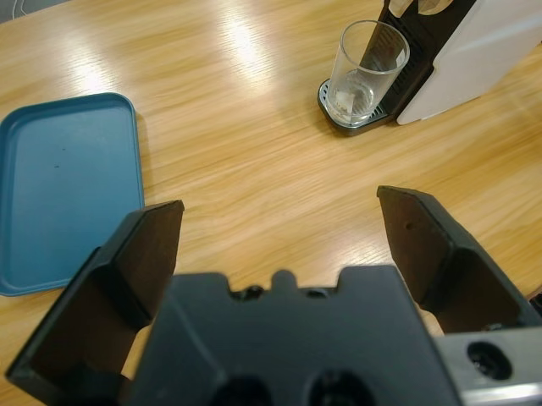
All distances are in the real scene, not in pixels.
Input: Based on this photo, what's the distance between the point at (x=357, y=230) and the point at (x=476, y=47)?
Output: 0.221m
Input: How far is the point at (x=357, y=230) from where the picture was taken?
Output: 0.309m
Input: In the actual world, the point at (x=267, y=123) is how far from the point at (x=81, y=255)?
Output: 0.273m
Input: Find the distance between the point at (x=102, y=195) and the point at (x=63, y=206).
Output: 0.045m
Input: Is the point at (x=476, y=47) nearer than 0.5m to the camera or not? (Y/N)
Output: Y
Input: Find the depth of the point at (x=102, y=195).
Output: 0.295m
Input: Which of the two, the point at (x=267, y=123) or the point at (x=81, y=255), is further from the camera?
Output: The point at (x=267, y=123)
